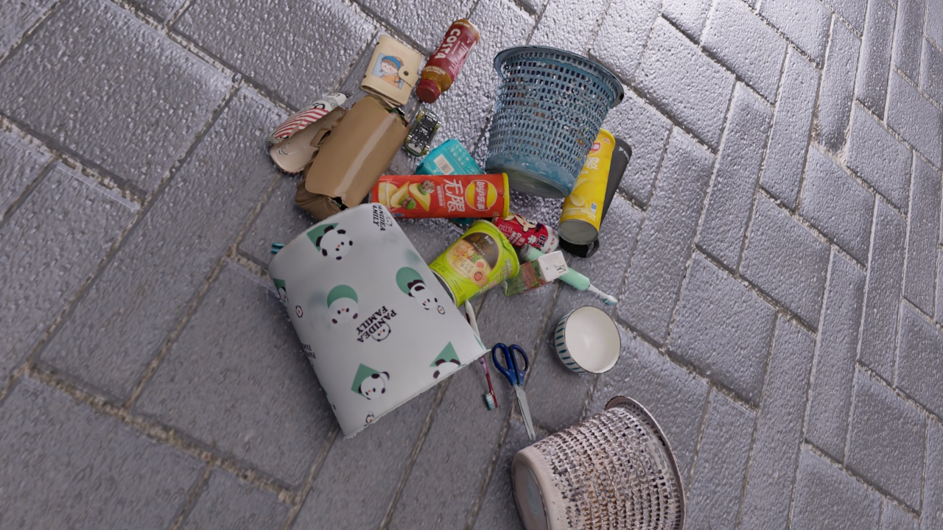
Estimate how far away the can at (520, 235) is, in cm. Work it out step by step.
Opposite edges: (490, 220), (558, 244)
Real size across the line of sight ≈ 12.4 cm
Size in the image = √((558 - 490)² + (244 - 220)²) = 72 px
Focal length ≈ 680 px
Depth = focal length × real size / size in the image = 680 × 12.4 / 72 = 117.1 cm
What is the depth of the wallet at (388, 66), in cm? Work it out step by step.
Opposite edges: (404, 44), (381, 97)
Real size across the line of sight ≈ 9.8 cm
Size in the image = √((404 - 381)² + (97 - 44)²) = 58 px
Depth = focal length × real size / size in the image = 680 × 9.8 / 58 = 114.9 cm
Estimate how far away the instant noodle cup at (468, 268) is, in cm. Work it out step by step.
Opposite edges: (443, 286), (508, 240)
Real size across the line of sight ≈ 12.6 cm
Size in the image = √((508 - 443)² + (286 - 240)²) = 80 px
Depth = focal length × real size / size in the image = 680 × 12.6 / 80 = 107.1 cm
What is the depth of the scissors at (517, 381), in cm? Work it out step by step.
Opposite edges: (492, 347), (535, 440)
Real size across the line of sight ≈ 16.0 cm
Size in the image = √((535 - 492)² + (440 - 347)²) = 102 px
Depth = focal length × real size / size in the image = 680 × 16.0 / 102 = 106.7 cm
